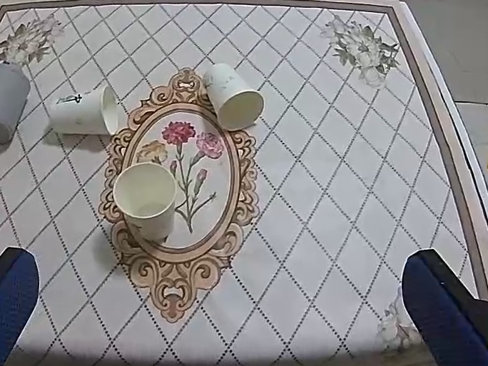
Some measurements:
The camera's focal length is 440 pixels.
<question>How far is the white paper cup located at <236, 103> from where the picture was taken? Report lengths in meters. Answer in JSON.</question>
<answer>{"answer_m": 0.625}</answer>
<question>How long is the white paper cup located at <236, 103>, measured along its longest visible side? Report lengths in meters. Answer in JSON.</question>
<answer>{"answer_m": 0.103}</answer>
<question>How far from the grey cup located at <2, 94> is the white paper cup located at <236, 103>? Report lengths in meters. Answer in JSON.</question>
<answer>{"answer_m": 0.355}</answer>
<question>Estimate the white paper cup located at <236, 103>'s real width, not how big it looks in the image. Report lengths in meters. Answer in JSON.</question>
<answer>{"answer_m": 0.063}</answer>
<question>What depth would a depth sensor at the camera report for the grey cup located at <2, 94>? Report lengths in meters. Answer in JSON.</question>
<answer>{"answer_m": 0.613}</answer>
